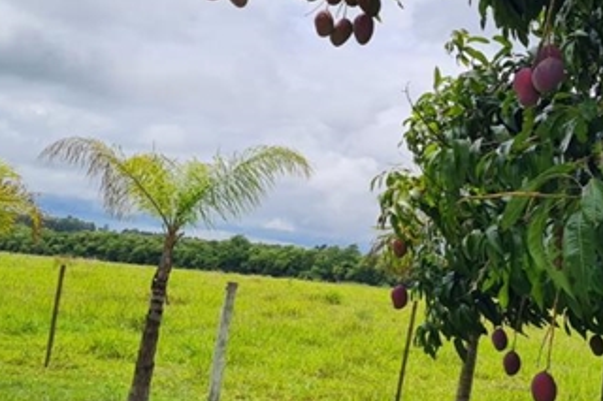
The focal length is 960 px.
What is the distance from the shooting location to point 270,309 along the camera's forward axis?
1865cm

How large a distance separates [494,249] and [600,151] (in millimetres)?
400

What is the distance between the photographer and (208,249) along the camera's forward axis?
37.9m

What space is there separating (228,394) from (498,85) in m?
7.13

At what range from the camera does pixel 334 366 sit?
12384 mm

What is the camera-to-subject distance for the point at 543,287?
2632 mm

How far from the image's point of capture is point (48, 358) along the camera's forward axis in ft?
37.4

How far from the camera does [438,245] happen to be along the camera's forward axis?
4481mm

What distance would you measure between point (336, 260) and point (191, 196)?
24432mm

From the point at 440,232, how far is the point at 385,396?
6480mm

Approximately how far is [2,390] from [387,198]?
5.18 meters

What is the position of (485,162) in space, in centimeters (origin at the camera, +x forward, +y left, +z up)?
(307, -59, 12)

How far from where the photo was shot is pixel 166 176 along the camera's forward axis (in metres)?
9.06

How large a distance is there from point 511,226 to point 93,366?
10.0 m

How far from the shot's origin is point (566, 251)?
2003 mm

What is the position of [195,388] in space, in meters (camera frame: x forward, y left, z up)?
(10.84, 1.10, -2.00)

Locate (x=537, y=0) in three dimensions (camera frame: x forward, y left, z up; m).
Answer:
(3.01, -0.76, 0.64)

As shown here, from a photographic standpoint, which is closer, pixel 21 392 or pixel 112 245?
pixel 21 392

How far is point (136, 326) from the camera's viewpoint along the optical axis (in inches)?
613

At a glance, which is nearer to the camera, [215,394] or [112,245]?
[215,394]
